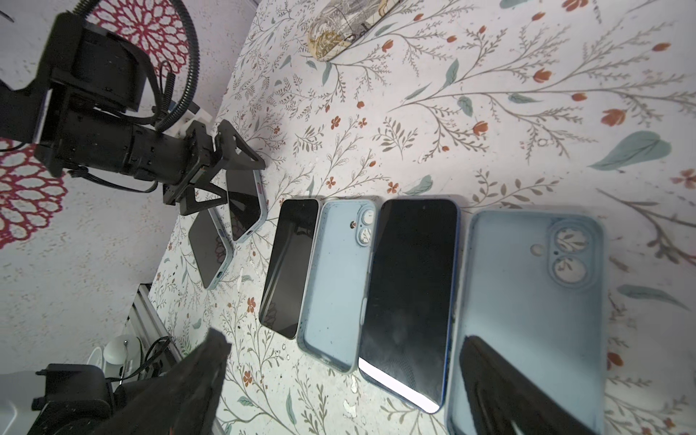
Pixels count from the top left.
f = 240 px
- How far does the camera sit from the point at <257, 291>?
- Depth: 12.5 inches.
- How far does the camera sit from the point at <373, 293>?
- Depth: 8.5 inches.
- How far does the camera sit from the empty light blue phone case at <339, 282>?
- Depth: 9.6 inches.
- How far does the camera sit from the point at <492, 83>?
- Depth: 8.3 inches.
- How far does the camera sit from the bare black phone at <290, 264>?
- Depth: 11.2 inches.
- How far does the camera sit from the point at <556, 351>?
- Depth: 5.6 inches.
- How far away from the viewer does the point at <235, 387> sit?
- The depth is 11.7 inches.
